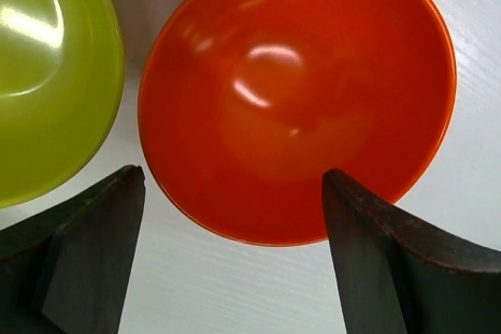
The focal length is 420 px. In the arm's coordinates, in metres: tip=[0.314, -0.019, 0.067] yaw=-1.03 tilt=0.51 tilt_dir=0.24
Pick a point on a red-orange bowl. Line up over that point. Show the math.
Red-orange bowl: pixel (305, 63)
Spot straight below the gripper: (223, 133)
Error right in the image ≈ 0.038 m
Error up in the image ≈ 0.027 m
Image right, in the arm's axes = (cos(yaw), sin(yaw)) = (cos(-1.03), sin(-1.03)) = (0.515, -0.857)
Image up, in the arm's axes = (-sin(yaw), cos(yaw)) = (0.857, 0.515)
Move = error right · image right + error up · image up = 0.038 · (0.515, -0.857) + 0.027 · (0.857, 0.515) = (0.043, -0.019) m
Goal = tip + move = (0.314, -0.019) + (0.043, -0.019) = (0.357, -0.038) m
Distance to move = √(0.043² + (-0.019)²) = 0.047 m
Lined up to begin with (within 0.02 m)? 0.047 ≥ 0.02, so no
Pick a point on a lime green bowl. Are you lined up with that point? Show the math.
Lime green bowl: pixel (14, 47)
Spot straight below the gripper: (223, 133)
Error right in the image ≈ -0.081 m
Error up in the image ≈ 0.038 m
Image right, in the arm's axes = (cos(yaw), sin(yaw)) = (cos(-1.03), sin(-1.03)) = (0.515, -0.857)
Image up, in the arm's axes = (-sin(yaw), cos(yaw)) = (0.857, 0.515)
Move = error right · image right + error up · image up = -0.081 · (0.515, -0.857) + 0.038 · (0.857, 0.515) = (-0.009, 0.089) m
Goal = tip + move = (0.314, -0.019) + (-0.009, 0.089) = (0.305, 0.070) m
Distance to move = √((-0.009)² + 0.089²) = 0.089 m
Lined up (within 0.02 m)? 0.089 ≥ 0.02, so no
